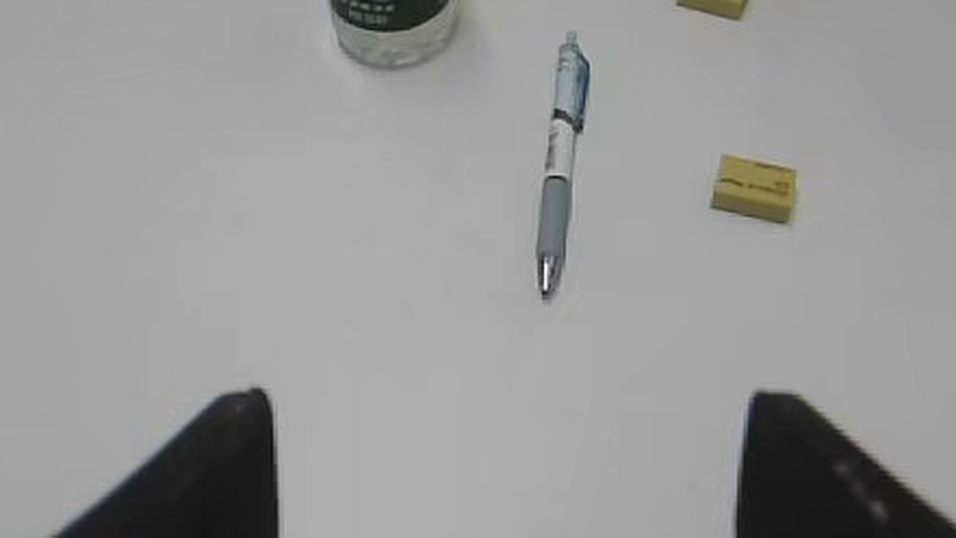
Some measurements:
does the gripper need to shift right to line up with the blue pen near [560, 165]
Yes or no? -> yes
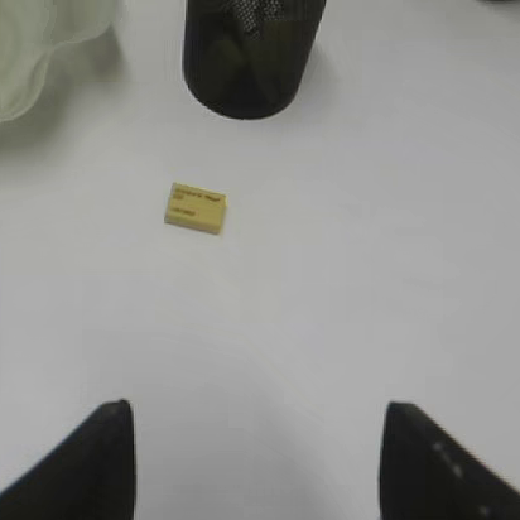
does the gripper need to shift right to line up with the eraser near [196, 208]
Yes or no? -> no
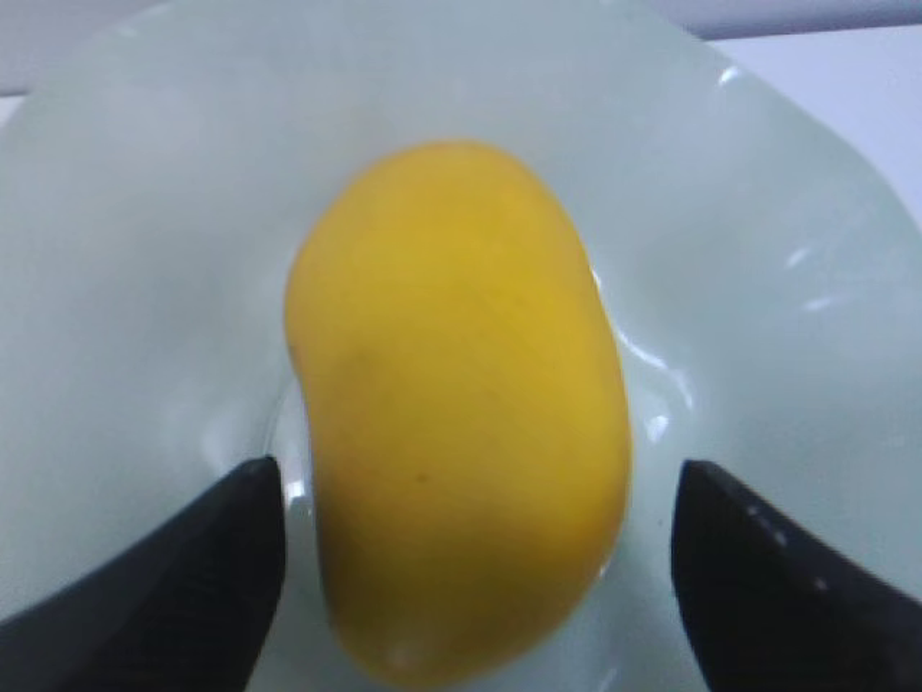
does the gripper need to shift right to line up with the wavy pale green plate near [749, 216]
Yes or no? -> yes
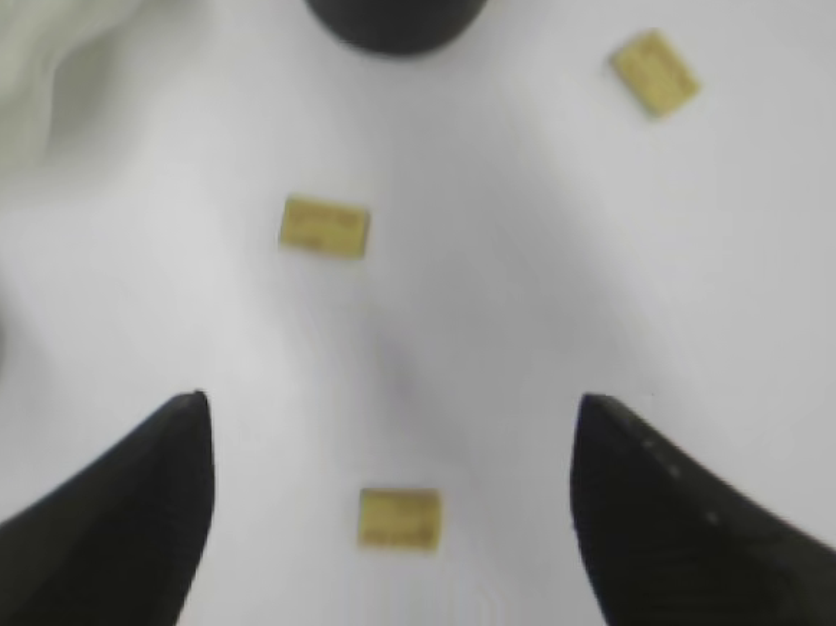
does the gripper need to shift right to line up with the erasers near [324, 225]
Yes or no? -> no
